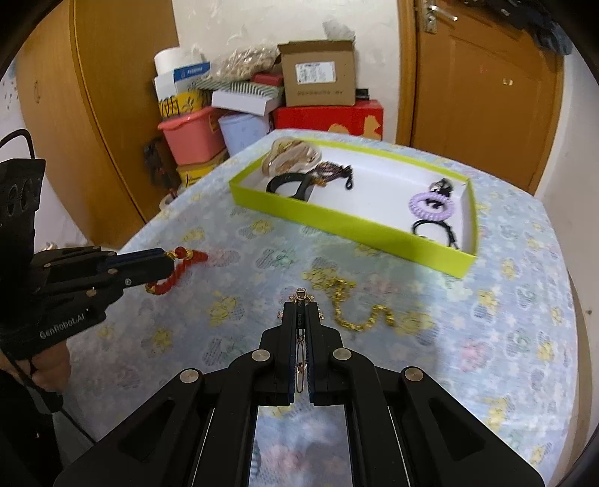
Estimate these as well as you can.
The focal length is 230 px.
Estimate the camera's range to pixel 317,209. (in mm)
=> around 216 millimeters
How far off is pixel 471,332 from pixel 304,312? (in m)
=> around 0.149 meters
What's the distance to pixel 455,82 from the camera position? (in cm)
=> around 55.6 centimeters
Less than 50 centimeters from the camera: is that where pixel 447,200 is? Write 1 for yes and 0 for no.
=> 1
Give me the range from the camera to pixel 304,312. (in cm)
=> around 11.1 centimeters
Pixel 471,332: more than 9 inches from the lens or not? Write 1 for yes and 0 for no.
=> 0
